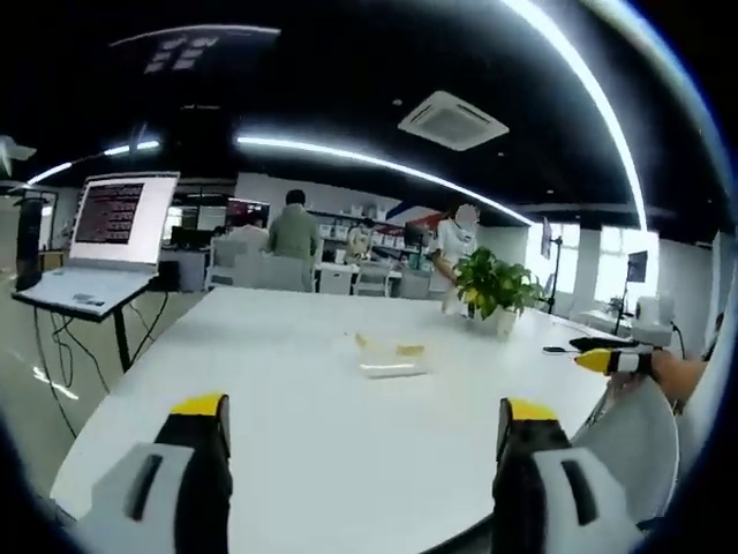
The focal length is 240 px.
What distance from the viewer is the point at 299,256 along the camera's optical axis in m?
2.541

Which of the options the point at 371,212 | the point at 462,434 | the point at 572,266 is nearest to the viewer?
the point at 462,434

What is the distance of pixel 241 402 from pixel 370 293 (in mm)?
3239

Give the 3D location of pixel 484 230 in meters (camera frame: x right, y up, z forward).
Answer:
(3.647, 1.706, 6.618)

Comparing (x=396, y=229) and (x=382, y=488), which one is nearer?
(x=382, y=488)

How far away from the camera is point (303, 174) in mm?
5407

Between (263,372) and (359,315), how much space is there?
55.1 centimetres

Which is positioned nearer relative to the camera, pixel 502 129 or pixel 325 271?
pixel 502 129

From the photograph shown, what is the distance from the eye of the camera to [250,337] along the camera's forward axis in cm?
56.1

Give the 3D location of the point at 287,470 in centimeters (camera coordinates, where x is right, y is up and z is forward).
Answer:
(-8.6, -20.5, 20.4)

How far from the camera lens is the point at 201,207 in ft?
15.362

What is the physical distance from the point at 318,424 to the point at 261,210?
343.7 cm

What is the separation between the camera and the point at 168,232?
13.313 feet

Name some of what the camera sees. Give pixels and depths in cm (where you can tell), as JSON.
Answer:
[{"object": "clear plastic food container", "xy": [390, 356]}, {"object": "white table", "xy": [288, 404], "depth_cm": 33.5}, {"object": "stand", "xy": [122, 339]}]

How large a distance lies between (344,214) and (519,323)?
214.44 inches

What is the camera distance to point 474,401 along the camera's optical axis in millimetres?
392

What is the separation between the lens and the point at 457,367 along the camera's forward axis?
54.7cm

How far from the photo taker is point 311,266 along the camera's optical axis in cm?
277.9
